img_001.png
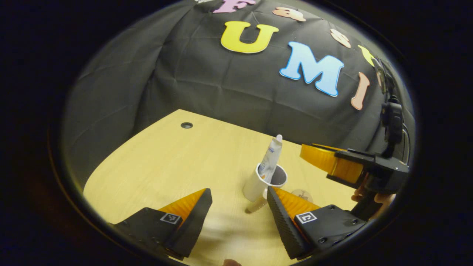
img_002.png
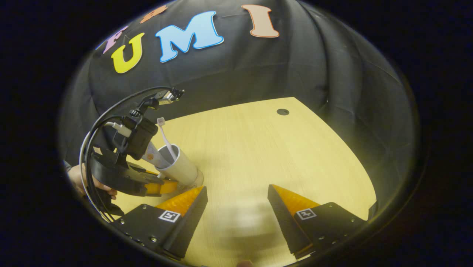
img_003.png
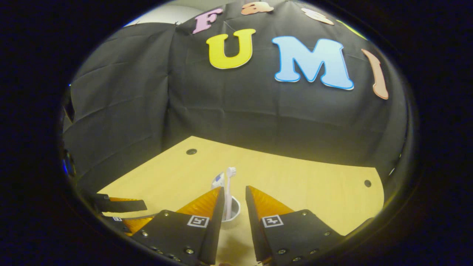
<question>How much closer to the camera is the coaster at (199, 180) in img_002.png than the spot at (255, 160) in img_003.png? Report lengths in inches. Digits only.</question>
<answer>8.7</answer>
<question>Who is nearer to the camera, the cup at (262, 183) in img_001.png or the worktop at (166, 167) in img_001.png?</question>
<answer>cup</answer>
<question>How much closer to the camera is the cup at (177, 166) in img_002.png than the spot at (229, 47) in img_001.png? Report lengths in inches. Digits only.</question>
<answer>11.4</answer>
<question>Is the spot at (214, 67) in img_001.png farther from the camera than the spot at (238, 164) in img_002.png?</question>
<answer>yes</answer>
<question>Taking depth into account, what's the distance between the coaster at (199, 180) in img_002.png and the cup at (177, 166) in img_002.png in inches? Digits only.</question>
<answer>3.5</answer>
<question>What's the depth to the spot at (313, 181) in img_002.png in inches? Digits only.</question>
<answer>9.0</answer>
